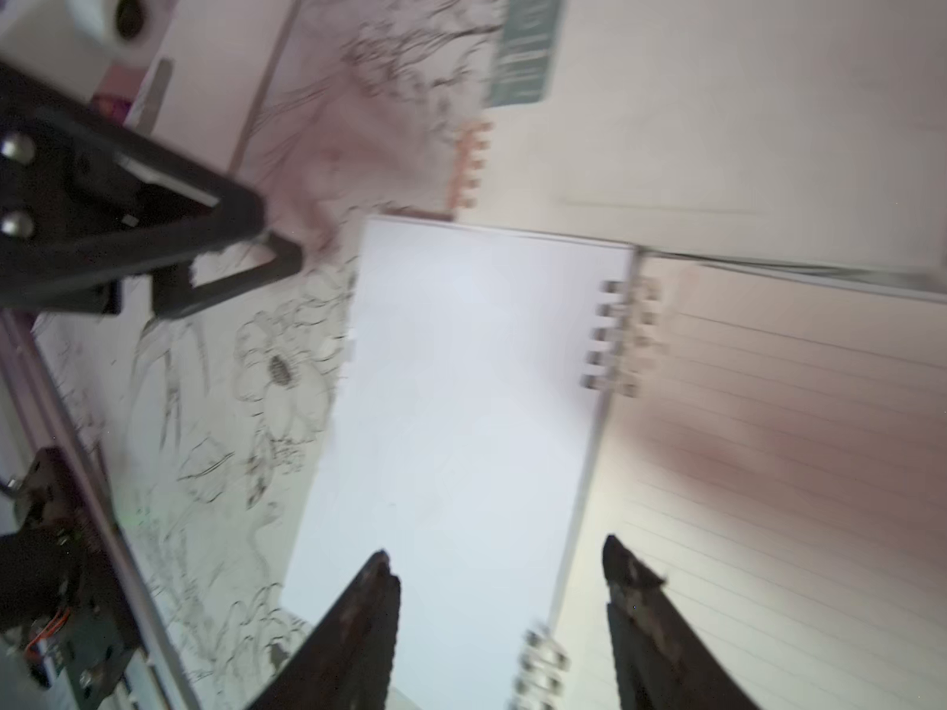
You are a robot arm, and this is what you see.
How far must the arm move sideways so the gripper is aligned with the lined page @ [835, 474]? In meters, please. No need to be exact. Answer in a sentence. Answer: The TCP must translate sideways to align with the lined page @ [835, 474], by 0.11 meters to the right.
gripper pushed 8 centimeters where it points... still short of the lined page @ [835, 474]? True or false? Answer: false
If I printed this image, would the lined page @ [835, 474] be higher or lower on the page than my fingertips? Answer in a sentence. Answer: The lined page @ [835, 474] is higher in the image.
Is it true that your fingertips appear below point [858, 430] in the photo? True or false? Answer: True.
